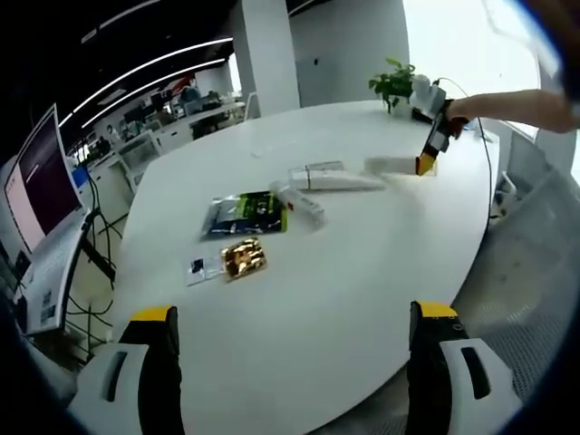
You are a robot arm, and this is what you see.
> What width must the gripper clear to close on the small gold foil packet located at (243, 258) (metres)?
around 0.063 m
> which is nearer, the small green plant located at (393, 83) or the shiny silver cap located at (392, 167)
the shiny silver cap
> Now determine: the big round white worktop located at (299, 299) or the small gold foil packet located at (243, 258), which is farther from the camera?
the small gold foil packet
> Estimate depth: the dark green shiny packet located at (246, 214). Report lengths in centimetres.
around 34.1 cm
